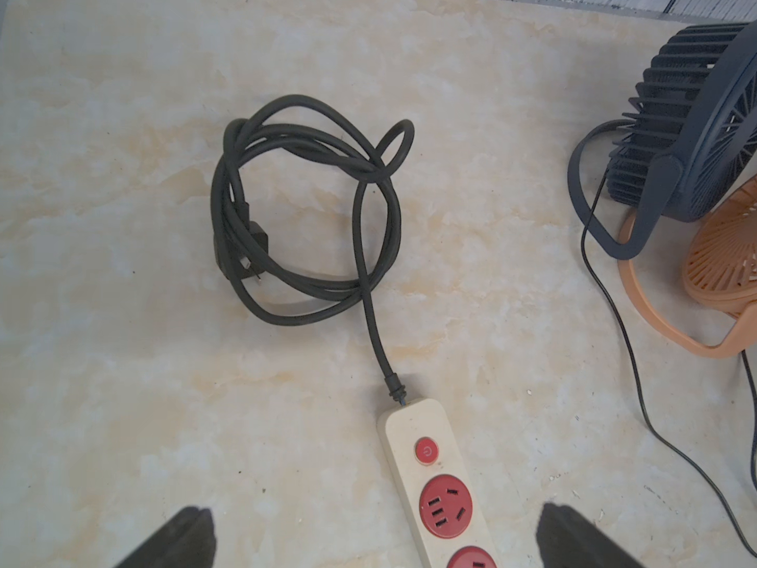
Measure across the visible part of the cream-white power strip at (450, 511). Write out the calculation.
Real span ≈ 4.5 cm
Endpoints: (412, 525), (476, 502)
Span in pixels = √((476 - 412)² + (525 - 502)²) = 68 px
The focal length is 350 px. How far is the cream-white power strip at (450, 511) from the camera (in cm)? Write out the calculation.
Distance = focal length · real span / span in pixels = 350 · 4.5 / 68 = 23.2 cm
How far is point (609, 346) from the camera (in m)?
0.306
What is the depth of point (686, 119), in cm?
23.7
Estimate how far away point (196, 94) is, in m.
0.298
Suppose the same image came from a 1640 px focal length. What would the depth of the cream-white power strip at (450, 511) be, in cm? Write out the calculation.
Distance = focal length · real span / span in pixels = 1640 · 4.5 / 68 = 108.5 cm
